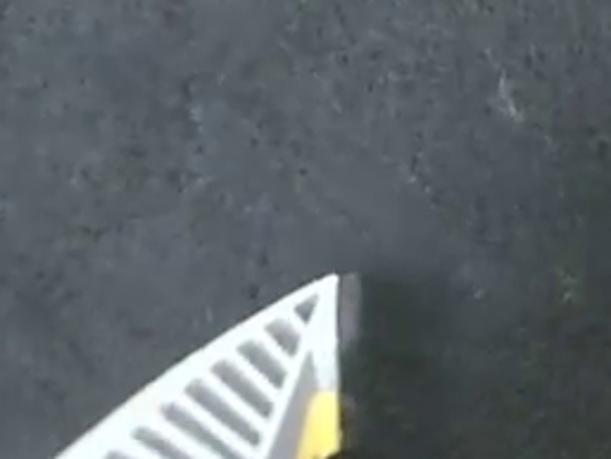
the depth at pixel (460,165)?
Its depth is about 17.1 centimeters.
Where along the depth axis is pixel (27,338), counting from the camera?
Looks like 15.0 centimeters.
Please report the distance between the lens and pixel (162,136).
I'd say 16.0 centimeters.
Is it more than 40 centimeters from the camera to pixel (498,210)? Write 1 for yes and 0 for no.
0
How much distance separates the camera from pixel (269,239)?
Close to 16.1 centimeters.
